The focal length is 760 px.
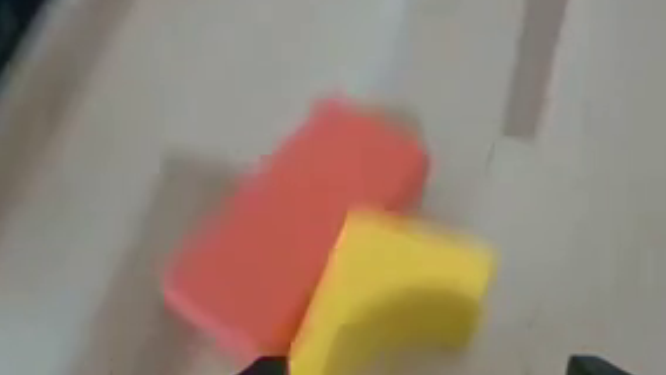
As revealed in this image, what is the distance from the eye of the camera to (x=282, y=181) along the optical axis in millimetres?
168

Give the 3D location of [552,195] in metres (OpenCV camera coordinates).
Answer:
(0.052, 0.002, 0.180)

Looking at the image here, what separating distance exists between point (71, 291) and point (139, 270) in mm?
16

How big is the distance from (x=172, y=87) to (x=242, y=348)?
0.268 feet

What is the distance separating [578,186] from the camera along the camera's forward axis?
180 millimetres

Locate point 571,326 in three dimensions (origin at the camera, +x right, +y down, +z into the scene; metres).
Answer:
(0.052, 0.030, 0.162)

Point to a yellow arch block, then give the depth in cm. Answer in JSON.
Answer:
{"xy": [383, 338], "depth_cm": 15.4}

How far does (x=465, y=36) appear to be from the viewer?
208 millimetres

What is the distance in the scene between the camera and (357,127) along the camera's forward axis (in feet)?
0.572

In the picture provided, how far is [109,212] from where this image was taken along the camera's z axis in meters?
0.186

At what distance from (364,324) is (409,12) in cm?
10.3

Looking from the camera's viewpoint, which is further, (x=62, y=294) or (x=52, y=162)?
(x=52, y=162)

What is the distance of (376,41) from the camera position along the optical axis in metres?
0.209

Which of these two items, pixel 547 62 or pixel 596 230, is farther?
pixel 547 62

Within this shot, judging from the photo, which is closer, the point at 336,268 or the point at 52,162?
the point at 336,268

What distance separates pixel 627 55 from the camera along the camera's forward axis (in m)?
0.200

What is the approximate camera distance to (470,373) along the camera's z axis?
0.519 feet

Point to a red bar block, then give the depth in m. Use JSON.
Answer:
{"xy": [289, 223], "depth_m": 0.162}
